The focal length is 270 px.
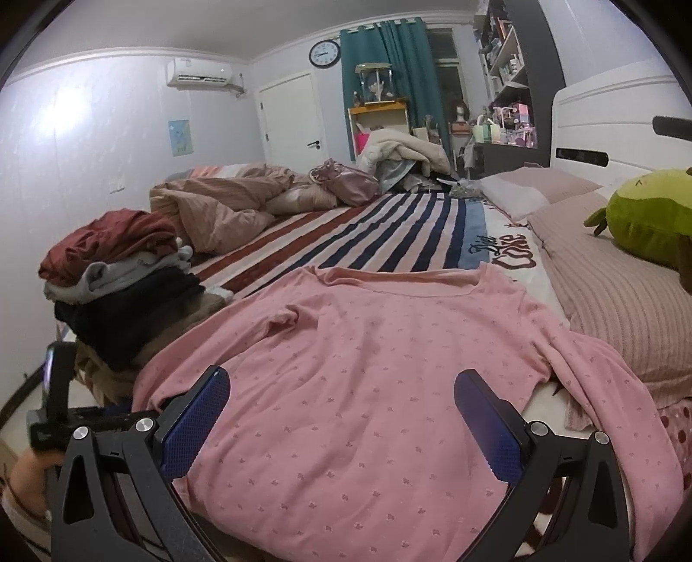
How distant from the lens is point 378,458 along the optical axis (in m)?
0.188

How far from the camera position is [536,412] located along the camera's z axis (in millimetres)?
187

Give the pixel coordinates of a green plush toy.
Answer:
[649,216]

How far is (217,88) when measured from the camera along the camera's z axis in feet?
7.636

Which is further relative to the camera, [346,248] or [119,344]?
[346,248]

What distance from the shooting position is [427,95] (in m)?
2.162

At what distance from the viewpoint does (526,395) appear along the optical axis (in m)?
0.200

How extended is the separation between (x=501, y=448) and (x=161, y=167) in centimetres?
293.5

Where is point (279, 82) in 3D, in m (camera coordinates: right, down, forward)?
(-0.835, -2.852, 2.698)

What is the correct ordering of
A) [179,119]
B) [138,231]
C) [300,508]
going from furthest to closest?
[179,119], [138,231], [300,508]

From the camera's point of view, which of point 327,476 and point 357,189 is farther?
point 357,189

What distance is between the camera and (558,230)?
42.4 centimetres

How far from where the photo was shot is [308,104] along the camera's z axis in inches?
109.05

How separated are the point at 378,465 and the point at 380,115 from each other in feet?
10.183

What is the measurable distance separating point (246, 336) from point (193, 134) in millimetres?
3015

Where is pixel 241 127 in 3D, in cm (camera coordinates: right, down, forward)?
(-132.0, -220.9, 286.1)

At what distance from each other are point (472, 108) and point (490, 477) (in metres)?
3.252

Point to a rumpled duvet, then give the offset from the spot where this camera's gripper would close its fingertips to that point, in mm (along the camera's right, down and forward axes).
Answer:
(225, 203), offset (-404, -350, 703)

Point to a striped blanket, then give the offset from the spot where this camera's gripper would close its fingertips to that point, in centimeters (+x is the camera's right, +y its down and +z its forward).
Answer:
(389, 229), offset (14.7, -22.9, 65.3)

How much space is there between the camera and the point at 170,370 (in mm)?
297
